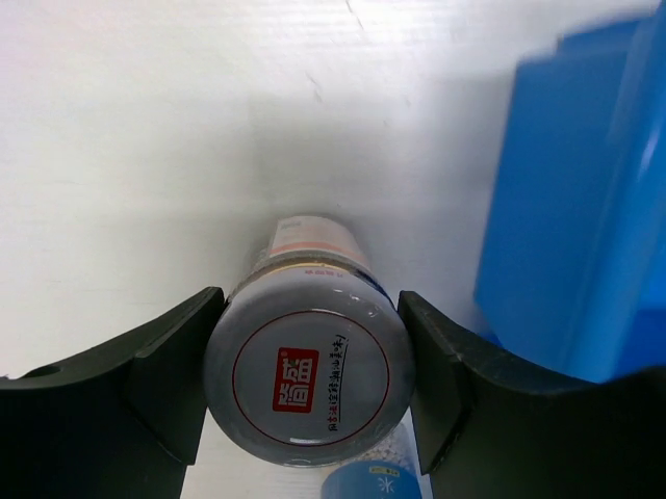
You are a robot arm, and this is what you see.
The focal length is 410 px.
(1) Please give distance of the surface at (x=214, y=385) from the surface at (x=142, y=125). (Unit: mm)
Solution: I'd say 150 mm.
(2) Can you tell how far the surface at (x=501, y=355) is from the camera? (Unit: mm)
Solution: 87 mm from the camera.
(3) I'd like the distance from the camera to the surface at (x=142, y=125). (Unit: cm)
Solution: Depth: 20.4 cm.
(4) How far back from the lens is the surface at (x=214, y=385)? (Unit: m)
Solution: Its depth is about 0.111 m.
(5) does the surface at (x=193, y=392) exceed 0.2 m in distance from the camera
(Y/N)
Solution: N
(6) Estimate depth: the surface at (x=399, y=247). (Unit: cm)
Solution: 22.8 cm from the camera.
